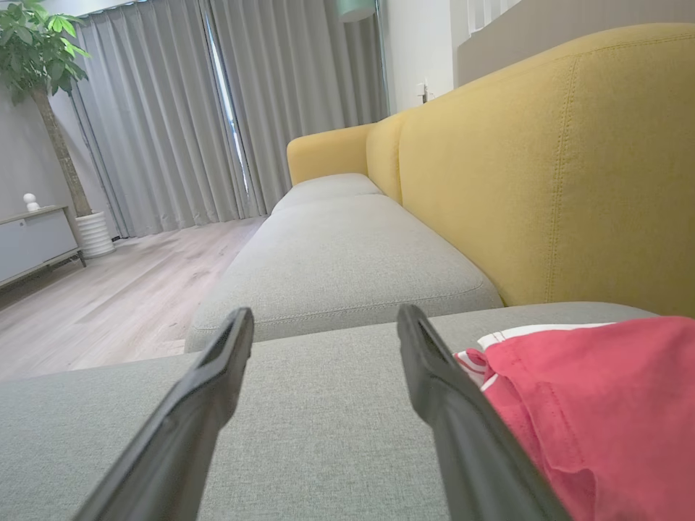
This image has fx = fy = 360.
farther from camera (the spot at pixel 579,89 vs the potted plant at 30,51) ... the potted plant at 30,51
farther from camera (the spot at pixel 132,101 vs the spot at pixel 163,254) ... the spot at pixel 132,101
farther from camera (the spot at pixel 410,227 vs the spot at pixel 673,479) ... the spot at pixel 410,227
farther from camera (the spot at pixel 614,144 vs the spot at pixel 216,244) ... the spot at pixel 216,244
